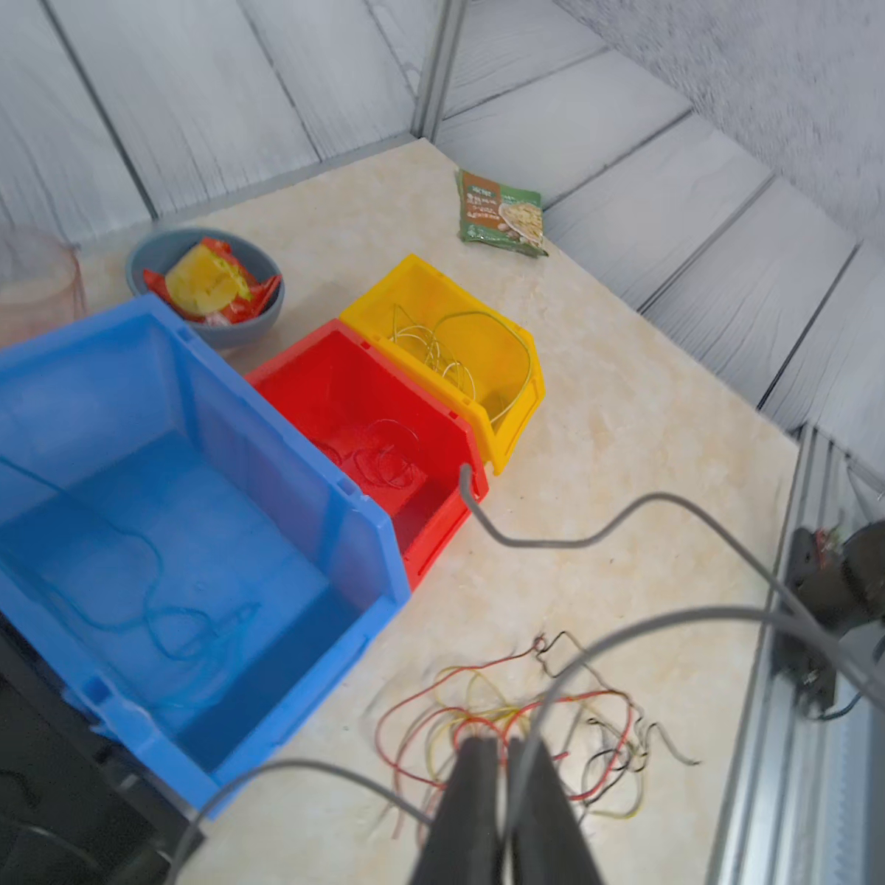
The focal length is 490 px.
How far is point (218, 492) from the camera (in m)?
0.367
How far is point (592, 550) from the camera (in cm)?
47.8
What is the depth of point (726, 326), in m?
0.722
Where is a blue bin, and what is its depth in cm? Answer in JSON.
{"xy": [179, 551], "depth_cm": 33.9}
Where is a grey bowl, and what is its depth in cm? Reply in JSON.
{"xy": [164, 247], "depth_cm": 42.0}
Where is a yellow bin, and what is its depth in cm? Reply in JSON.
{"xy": [464, 352], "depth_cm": 50.3}
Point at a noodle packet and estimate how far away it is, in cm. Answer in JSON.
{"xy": [504, 223], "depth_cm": 67.9}
